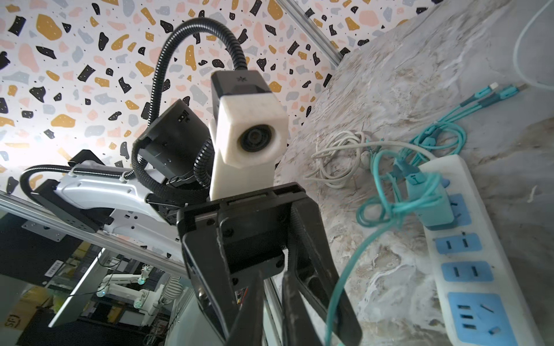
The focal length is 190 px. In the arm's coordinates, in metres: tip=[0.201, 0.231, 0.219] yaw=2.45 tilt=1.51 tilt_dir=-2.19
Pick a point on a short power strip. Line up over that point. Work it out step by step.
Short power strip: at (487, 316)
Going straight down, the gripper lands at: (325, 309)
Error right in the image ≈ 0.049 m
Error up in the image ≈ 0.021 m (measured parallel to the ground, though from here the point appears below the landing spot)
Image right, in the arm's axes = (cos(yaw), sin(yaw)) = (cos(2.45), sin(2.45)) = (-0.770, 0.638)
Image up, in the arm's axes = (-sin(yaw), cos(yaw)) = (-0.638, -0.770)
Move = error right × image right + error up × image up = 0.049 × (-0.770, 0.638) + 0.021 × (-0.638, -0.770) = (-0.051, 0.015) m
Goal = tip + move = (0.201, 0.231) + (-0.051, 0.015) = (0.150, 0.246) m
Distance to move = √((-0.051)² + 0.015²) = 0.053 m
Lined up before moving (within 0.02 m)? 0.053 ≥ 0.02, so no
